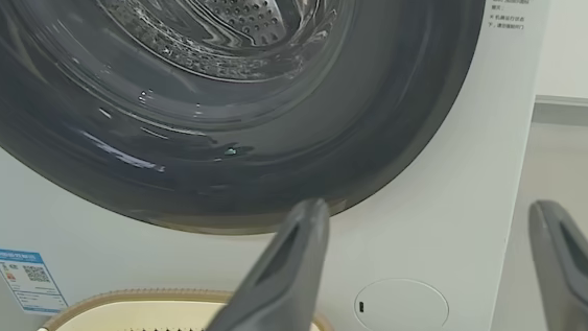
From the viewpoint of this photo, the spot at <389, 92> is 39.2 cm away.
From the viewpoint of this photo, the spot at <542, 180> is 90.8 cm away.
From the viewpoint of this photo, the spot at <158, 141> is 48.8 cm away.
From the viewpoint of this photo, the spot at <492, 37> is 38.7 cm away.
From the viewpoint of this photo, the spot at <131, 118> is 50.1 cm away.
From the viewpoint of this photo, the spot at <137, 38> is 50.8 cm away.
